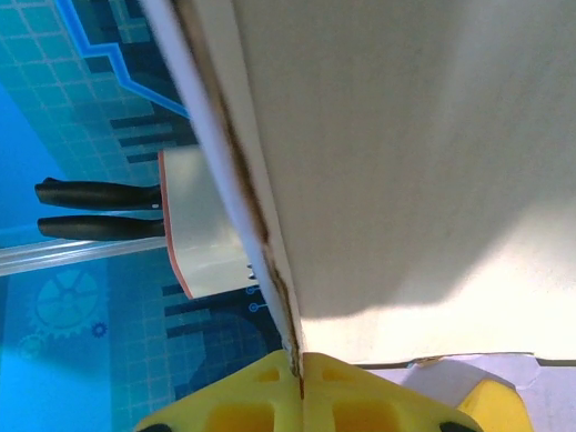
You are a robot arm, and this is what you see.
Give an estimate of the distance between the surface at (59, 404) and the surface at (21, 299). approximately 8.8 in
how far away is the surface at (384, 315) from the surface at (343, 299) approximately 0.7 in
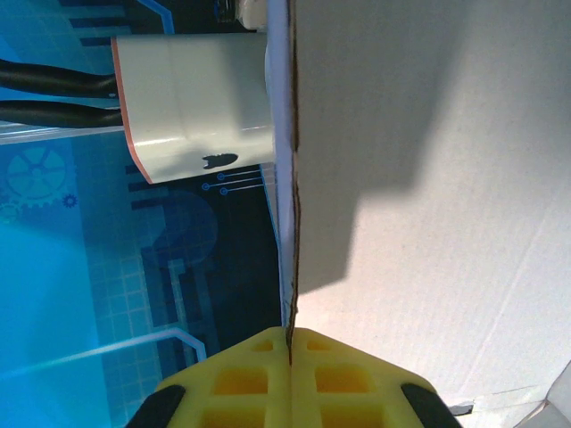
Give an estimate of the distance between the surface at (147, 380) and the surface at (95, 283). approximately 9.1 in
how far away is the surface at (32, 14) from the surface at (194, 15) approximately 9.3 in
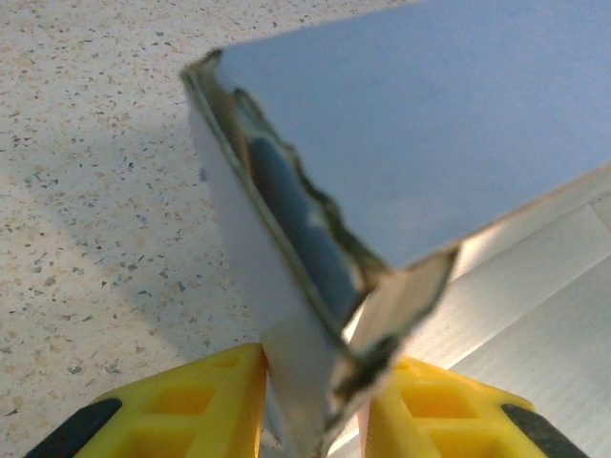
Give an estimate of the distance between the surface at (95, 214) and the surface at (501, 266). approximately 7.5 in
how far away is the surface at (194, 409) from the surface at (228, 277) approximately 3.3 in
